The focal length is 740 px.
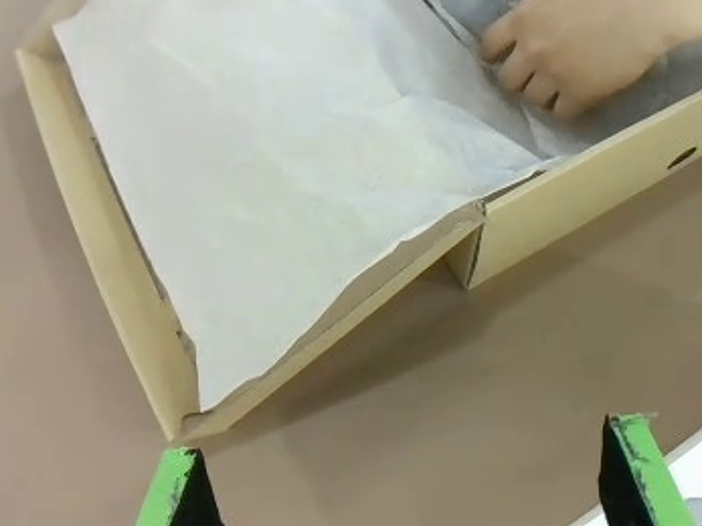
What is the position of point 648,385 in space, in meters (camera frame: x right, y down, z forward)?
(0.175, 0.073, 0.409)

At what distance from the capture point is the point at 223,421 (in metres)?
0.43

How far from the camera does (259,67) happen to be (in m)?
0.42

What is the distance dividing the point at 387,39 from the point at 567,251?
0.17 m

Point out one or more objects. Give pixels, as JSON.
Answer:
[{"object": "box", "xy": [579, 221]}]

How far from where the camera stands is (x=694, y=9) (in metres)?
0.35

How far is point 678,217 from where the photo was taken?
0.45 m

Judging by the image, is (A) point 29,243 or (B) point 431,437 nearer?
(B) point 431,437

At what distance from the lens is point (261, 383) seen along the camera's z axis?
408 mm

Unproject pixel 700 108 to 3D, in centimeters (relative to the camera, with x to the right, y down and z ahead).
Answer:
(19.1, -8.5, 36.8)

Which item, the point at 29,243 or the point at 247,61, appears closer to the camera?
the point at 247,61

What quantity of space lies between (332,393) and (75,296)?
0.679 ft

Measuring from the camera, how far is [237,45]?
16.81 inches

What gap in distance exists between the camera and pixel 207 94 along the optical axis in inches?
17.10

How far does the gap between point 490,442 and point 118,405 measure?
0.24 m

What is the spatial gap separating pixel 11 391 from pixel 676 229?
0.47 metres

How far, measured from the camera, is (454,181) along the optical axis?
361 millimetres
